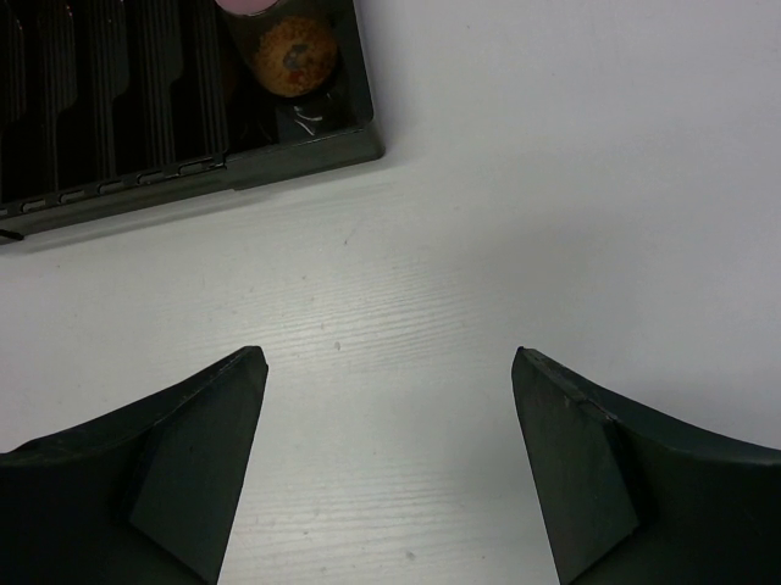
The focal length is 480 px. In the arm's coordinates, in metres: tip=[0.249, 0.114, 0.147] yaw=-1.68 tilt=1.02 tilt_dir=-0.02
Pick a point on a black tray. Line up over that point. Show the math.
Black tray: pixel (134, 109)
Spot straight below the gripper: (425, 362)
Gap right in the image ~ -0.203 m
Gap up in the image ~ 0.180 m
Image right, in the arm's axes = (cos(yaw), sin(yaw)) = (cos(-1.68), sin(-1.68)) = (-0.109, -0.994)
Image up, in the arm's axes = (-sin(yaw), cos(yaw)) = (0.994, -0.109)
Move = gap right * image right + gap up * image up = -0.203 * (-0.109, -0.994) + 0.180 * (0.994, -0.109) = (0.201, 0.182) m
Target = tip + move = (0.249, 0.114) + (0.201, 0.182) = (0.450, 0.296) m
Distance to move = sqrt(0.201**2 + 0.182**2) = 0.271 m
Lined up already (within 0.02 m)? 0.271 >= 0.02, so no
